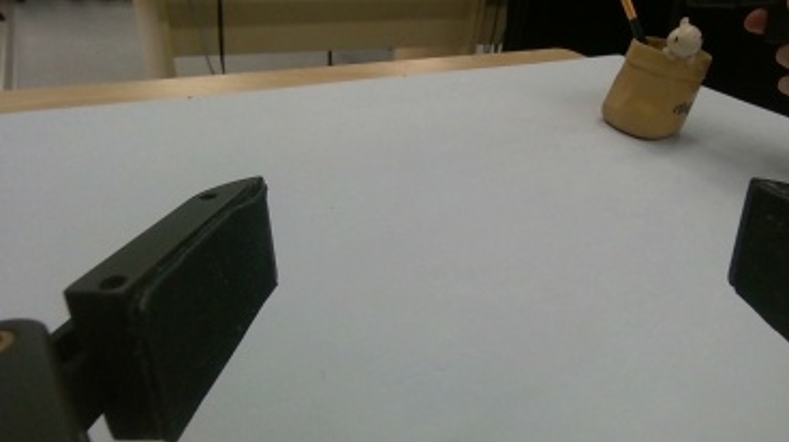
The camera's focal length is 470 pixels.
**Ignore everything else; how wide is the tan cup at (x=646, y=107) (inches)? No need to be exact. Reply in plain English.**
The tan cup at (x=646, y=107) measures 3 in across.

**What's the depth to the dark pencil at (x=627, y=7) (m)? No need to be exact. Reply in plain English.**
The dark pencil at (x=627, y=7) appears at a camera distance of 0.42 m.

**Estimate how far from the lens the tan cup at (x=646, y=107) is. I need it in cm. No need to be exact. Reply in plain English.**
The estimated depth of the tan cup at (x=646, y=107) from the camera is 41 cm.

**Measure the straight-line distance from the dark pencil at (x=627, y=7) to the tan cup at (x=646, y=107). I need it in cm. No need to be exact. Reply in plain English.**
Between the dark pencil at (x=627, y=7) and the tan cup at (x=646, y=107), the distance is 9 cm.

